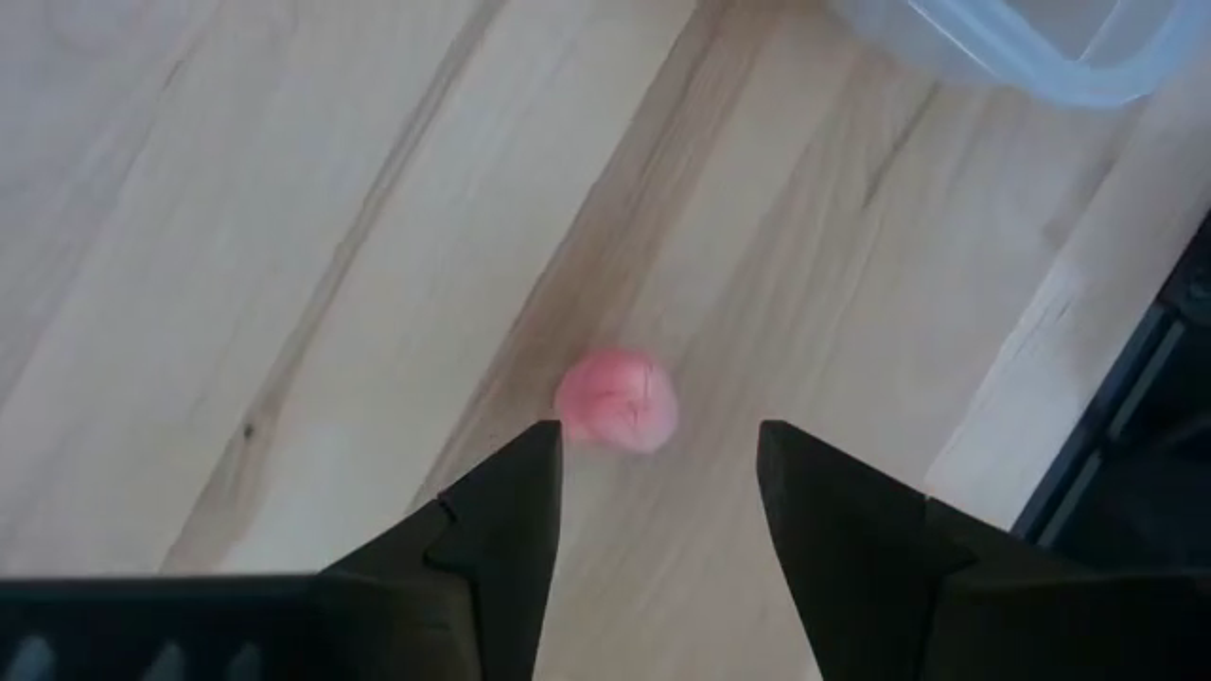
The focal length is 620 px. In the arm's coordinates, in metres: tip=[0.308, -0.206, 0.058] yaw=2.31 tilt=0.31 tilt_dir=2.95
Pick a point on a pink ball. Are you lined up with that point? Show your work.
Pink ball: at (619, 400)
Spot straight below the gripper: (608, 395)
Error right in the picture ≈ 0.003 m
Error up in the picture ≈ -0.001 m
Picture right, in the arm's axes = (cos(yaw), sin(yaw)) = (cos(2.31), sin(2.31)) = (-0.674, 0.739)
Picture up, in the arm's axes = (-sin(yaw), cos(yaw)) = (-0.739, -0.674)
Move = error right × picture right + error up × picture up = 0.003 × (-0.674, 0.739) + (-0.001) × (-0.739, -0.674) = (-0.001, 0.003) m
New position = tip + move = (0.308, -0.206) + (-0.001, 0.003) = (0.307, -0.203) m
Distance to move = √((-0.001)² + 0.003²) = 0.003 m
Lined up (within 0.02 m)? 0.003 < 0.02, so yes
